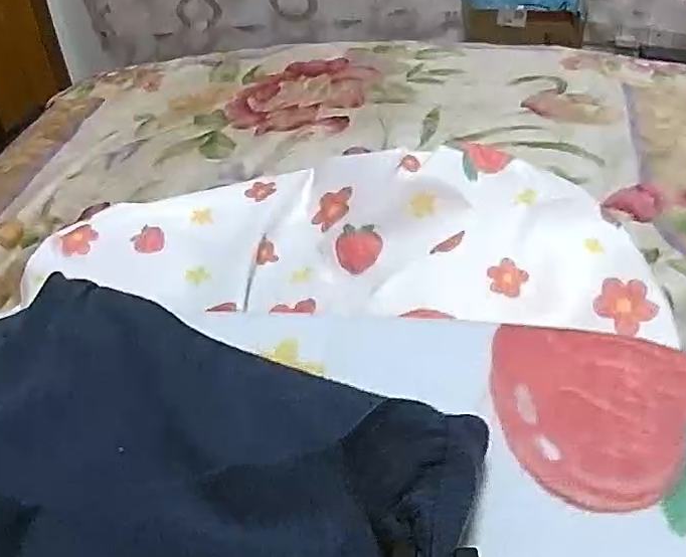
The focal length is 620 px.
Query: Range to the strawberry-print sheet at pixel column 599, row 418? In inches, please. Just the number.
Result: 6.0
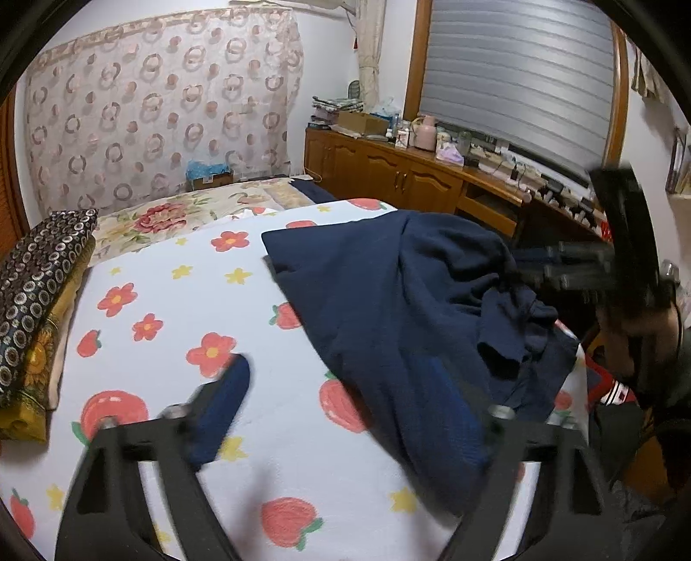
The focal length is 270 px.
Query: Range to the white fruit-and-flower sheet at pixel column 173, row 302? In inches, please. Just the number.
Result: 9.1
